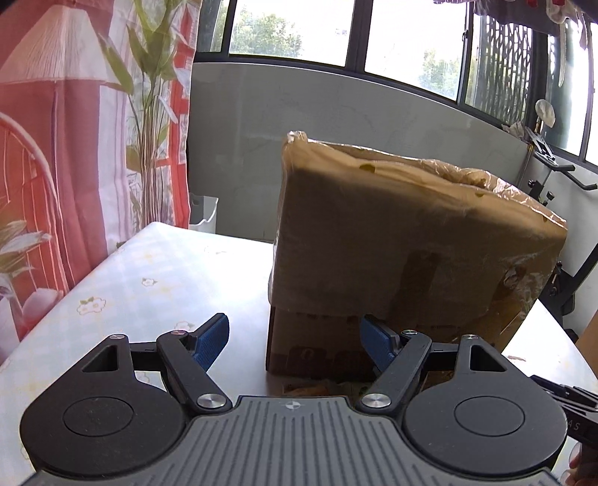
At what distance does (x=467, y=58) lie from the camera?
1216mm

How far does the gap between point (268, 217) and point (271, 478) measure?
156.9 centimetres

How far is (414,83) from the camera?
1349 mm

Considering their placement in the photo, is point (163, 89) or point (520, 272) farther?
point (163, 89)

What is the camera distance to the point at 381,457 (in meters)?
0.042

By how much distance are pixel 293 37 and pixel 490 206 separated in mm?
1559

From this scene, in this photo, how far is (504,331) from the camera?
0.791ft

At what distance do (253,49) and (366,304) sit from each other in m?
1.567

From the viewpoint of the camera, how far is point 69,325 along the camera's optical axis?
266mm

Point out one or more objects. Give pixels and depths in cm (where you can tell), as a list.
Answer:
- counter (157, 268): 41.5 cm
- curtain (56, 149)
- cardboard box (392, 242): 19.3 cm

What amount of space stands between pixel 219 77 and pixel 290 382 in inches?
56.42

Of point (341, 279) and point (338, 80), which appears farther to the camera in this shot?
point (338, 80)

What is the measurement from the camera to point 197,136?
132.9 cm

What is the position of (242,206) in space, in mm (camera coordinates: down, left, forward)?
(-259, 288, 1541)

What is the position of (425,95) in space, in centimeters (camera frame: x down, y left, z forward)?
(-94.7, -79.9, 135.5)

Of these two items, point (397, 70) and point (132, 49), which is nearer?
point (132, 49)

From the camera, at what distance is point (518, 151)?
1.378 meters

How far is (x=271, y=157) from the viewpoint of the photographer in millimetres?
1416
